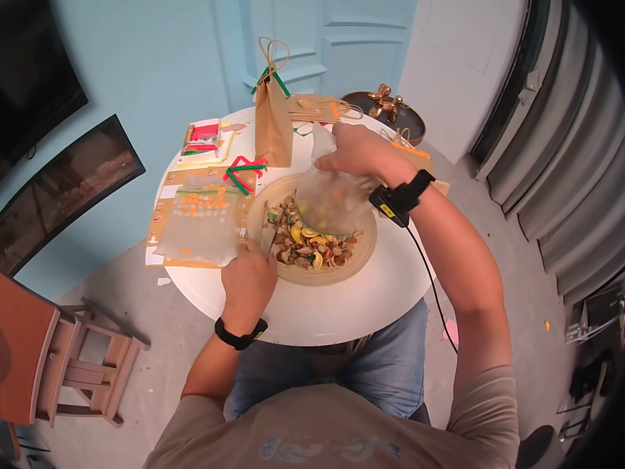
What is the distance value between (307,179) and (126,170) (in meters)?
0.919

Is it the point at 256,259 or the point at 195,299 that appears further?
the point at 195,299

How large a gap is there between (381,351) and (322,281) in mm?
288

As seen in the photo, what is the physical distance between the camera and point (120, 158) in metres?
0.765

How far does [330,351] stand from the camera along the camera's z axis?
0.913 m

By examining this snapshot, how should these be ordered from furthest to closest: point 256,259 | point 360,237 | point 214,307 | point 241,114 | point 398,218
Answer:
point 241,114 > point 360,237 > point 214,307 > point 256,259 > point 398,218

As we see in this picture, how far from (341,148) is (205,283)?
0.395 meters

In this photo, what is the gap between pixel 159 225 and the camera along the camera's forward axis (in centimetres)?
55.8

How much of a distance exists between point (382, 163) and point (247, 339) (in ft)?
1.164

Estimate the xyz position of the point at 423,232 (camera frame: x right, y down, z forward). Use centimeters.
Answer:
(15.6, -0.1, 31.1)

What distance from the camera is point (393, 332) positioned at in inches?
23.08

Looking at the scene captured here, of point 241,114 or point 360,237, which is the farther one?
point 241,114

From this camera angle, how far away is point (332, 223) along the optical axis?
0.490m

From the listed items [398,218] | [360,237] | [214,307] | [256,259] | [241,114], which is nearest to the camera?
[398,218]

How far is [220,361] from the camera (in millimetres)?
353

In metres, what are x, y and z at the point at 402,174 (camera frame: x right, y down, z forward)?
(0.117, -0.075, 0.287)

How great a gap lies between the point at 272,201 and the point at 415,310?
0.482 m

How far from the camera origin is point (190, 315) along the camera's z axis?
101.7cm

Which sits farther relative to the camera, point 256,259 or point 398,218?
point 256,259

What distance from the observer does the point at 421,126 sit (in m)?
1.177

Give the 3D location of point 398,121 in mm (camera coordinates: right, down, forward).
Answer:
(505, -625, 1190)

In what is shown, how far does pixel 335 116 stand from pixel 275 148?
325 millimetres

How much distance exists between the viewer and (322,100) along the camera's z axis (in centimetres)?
87.3
